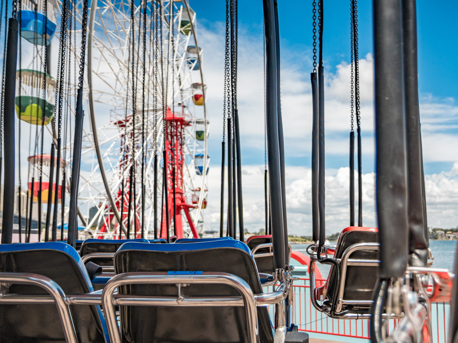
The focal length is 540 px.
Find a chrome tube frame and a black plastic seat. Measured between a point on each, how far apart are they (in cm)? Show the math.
Chrome tube frame: pixel (181, 301), depth: about 140.3 cm
Black plastic seat: pixel (191, 323), depth: about 150.3 cm
Offset in the image plane: about 8.0 cm
Depth offset = 150.3 - 140.3 = 10.0 cm
Distance = sqrt(offset in the image plane^2 + depth offset^2) = sqrt(8.0^2 + 10.0^2) = 12.8 cm
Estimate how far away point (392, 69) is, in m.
0.971
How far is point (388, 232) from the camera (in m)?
0.943
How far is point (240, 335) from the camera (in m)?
1.492
